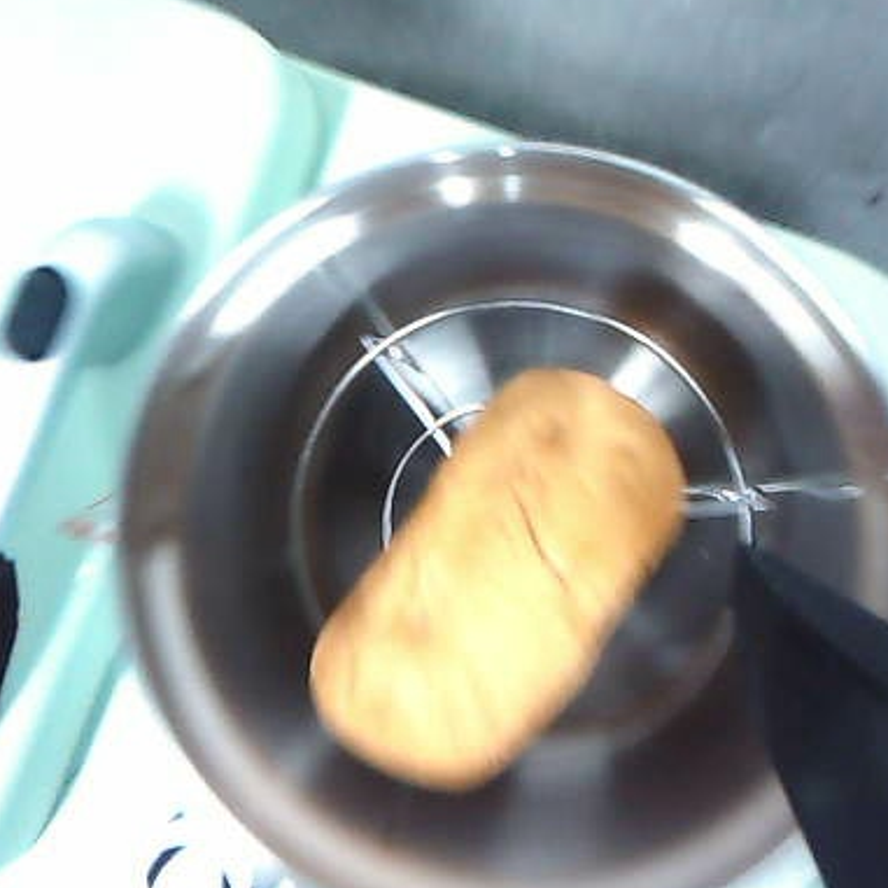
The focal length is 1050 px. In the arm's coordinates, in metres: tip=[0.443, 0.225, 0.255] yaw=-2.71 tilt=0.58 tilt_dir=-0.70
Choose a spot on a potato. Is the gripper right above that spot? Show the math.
Potato: at (476, 625)
Spot straight below the gripper: (485, 552)
Error right in the image ≈ -0.003 m
Error up in the image ≈ -0.014 m
Image right, in the arm's axes = (cos(yaw), sin(yaw)) = (cos(-2.71), sin(-2.71)) = (-0.908, -0.418)
Image up, in the arm's axes = (-sin(yaw), cos(yaw)) = (0.418, -0.908)
Move = error right × image right + error up × image up = -0.003 × (-0.908, -0.418) + (-0.014) × (0.418, -0.908) = (-0.003, 0.014) m
Target = tip + move = (0.443, 0.225) + (-0.003, 0.014) = (0.440, 0.239) m
Distance to move = √((-0.003)² + 0.014²) = 0.014 m
Lined up (within 0.02 m)? 0.014 < 0.02, so yes
